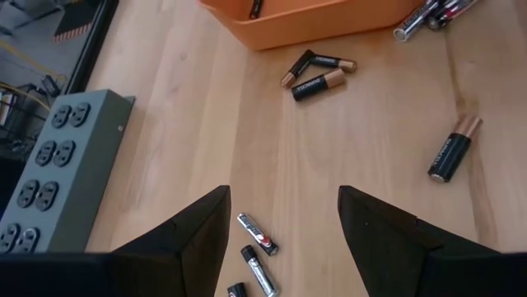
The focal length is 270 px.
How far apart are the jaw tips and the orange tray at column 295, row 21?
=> My estimate: 18.5 cm.
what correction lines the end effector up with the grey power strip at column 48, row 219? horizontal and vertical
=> Just 24.3 cm to the left and 10.9 cm down.
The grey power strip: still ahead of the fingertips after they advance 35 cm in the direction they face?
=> no
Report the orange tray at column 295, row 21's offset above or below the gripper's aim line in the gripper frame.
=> The up/down offset of the orange tray at column 295, row 21 from the tool axis, in the end effector's frame, is 8.4 cm up.
